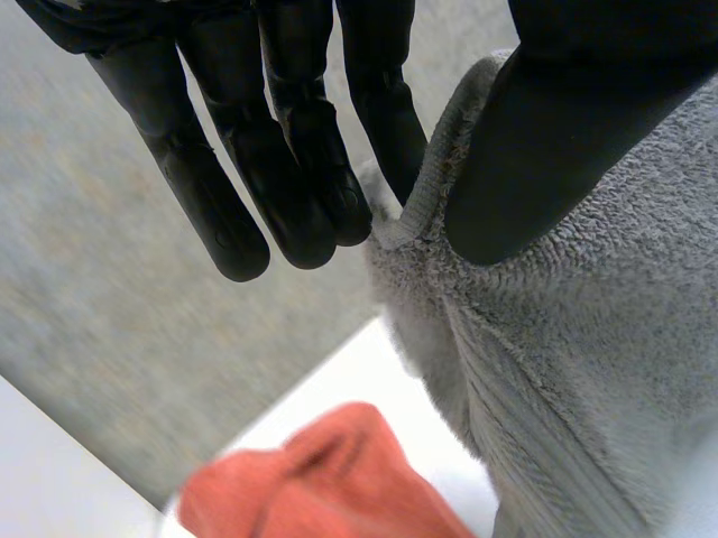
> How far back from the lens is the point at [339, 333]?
Roughly 79.4 cm
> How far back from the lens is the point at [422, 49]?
Roughly 76.7 cm
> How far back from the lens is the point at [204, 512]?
Roughly 37.5 cm
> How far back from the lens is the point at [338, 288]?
Roughly 77.8 cm
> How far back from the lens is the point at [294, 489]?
Roughly 34.5 cm
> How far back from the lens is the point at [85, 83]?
Roughly 55.4 cm
